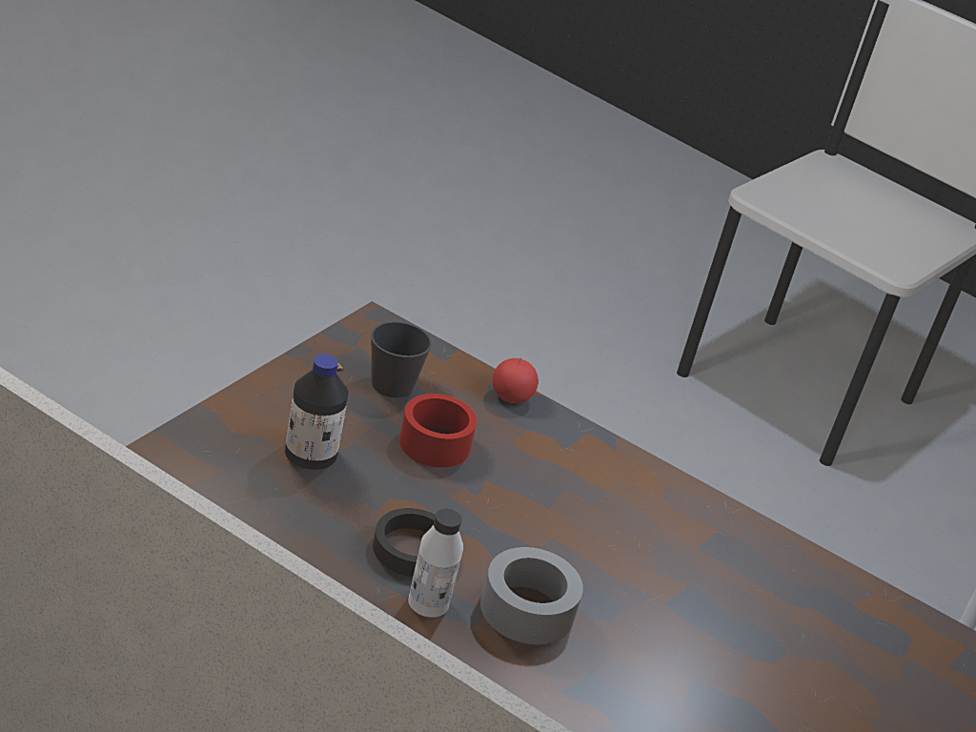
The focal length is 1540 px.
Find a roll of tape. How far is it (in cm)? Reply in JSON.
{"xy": [433, 442], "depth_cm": 197.7}
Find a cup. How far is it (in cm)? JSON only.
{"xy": [397, 357], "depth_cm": 205.4}
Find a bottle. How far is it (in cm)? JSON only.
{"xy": [437, 565], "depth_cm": 172.6}
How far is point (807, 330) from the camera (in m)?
3.702
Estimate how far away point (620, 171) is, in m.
4.212
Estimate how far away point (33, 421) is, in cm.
158.1
